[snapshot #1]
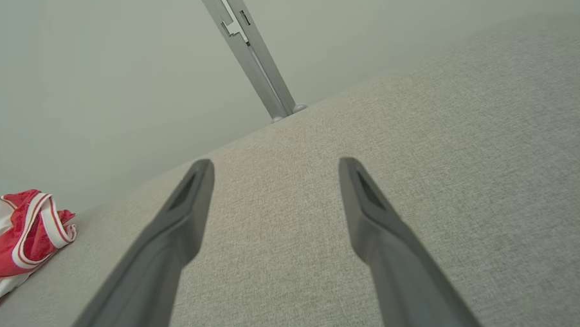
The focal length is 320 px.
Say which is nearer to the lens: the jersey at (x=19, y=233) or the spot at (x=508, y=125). Pretty sure it's the spot at (x=508, y=125).
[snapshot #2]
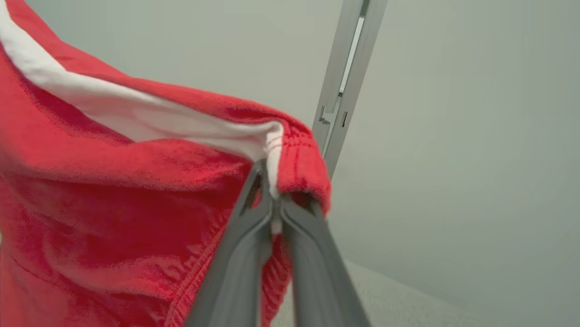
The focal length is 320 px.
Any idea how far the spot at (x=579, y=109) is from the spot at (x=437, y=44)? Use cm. The distance is about 20.0 centimetres.
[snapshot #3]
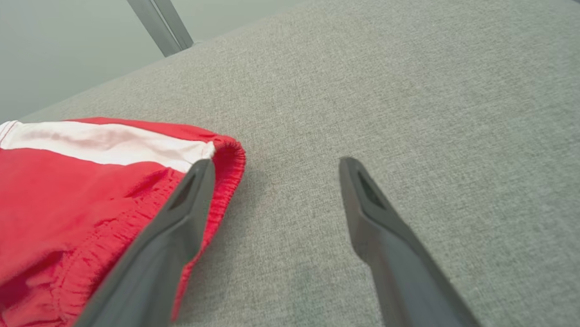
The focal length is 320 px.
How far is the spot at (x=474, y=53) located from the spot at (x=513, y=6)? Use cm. Estimated: 6.7 centimetres.
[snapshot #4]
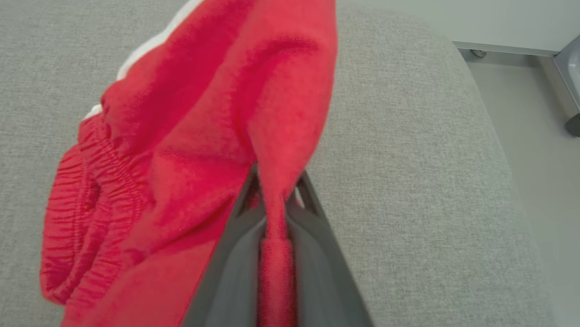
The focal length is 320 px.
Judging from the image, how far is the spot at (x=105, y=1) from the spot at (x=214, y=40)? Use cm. Around 18.8 centimetres.
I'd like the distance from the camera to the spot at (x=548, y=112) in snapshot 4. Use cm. The spot at (x=548, y=112) in snapshot 4 sits about 77.0 centimetres away.
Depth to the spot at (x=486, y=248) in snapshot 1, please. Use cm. Maybe 20.3 centimetres.
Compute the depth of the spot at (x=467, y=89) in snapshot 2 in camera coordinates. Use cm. 46.8 centimetres, roughly.
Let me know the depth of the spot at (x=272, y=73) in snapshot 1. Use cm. I'd estimate 69.8 centimetres.
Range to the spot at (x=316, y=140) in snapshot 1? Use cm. Depth: 36.5 centimetres.
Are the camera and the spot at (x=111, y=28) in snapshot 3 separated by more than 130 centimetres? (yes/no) no
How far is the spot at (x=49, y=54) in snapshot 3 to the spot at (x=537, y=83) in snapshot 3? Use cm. Approximately 72.6 centimetres.
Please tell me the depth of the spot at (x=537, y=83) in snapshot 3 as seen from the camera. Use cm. It's 18.7 centimetres away.
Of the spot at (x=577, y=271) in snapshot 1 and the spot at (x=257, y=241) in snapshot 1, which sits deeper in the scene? The spot at (x=257, y=241) in snapshot 1 is more distant.
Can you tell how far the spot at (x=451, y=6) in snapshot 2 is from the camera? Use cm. Maybe 43.1 centimetres.
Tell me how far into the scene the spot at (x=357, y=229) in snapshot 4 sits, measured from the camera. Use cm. Looks like 19.8 centimetres.
